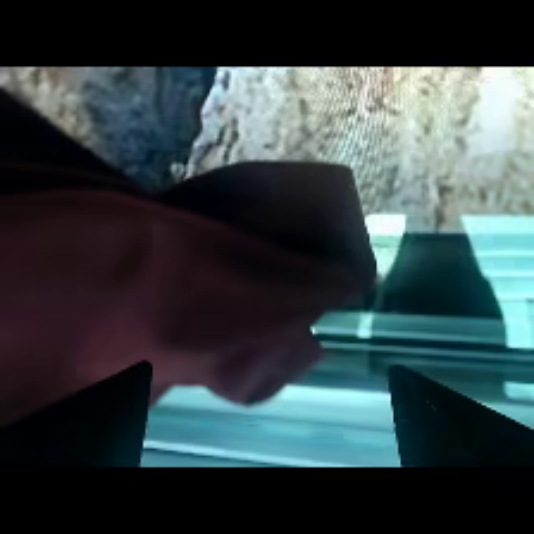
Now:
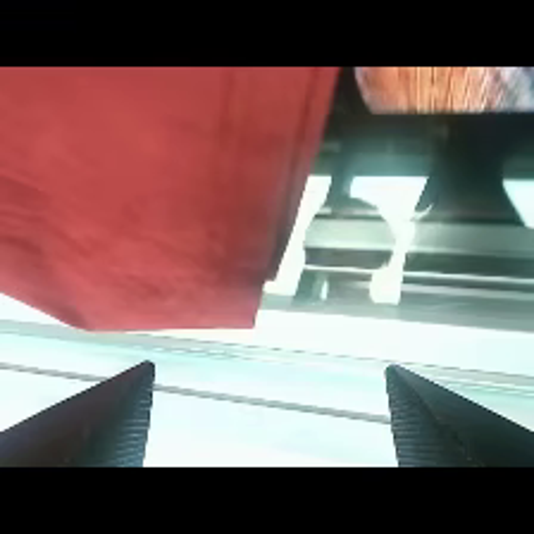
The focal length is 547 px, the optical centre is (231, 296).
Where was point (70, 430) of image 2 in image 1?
on the gripper
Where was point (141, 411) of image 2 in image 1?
on the gripper
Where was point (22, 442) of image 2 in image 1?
on the gripper
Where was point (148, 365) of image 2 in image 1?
on the gripper
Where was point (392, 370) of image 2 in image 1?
on the gripper
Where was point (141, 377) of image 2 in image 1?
on the gripper
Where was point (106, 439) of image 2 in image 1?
on the gripper
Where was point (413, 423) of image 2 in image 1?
on the gripper
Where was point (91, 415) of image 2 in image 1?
on the gripper
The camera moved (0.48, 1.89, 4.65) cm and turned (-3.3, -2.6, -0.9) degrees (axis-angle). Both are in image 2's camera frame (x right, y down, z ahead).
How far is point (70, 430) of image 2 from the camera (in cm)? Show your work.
Match in image 1: it moves with the camera, so can't triangulate
Depth ≈ 11.4 cm
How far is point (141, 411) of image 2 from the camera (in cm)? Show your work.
Match in image 1: it moves with the camera, so can't triangulate
Depth ≈ 15.5 cm
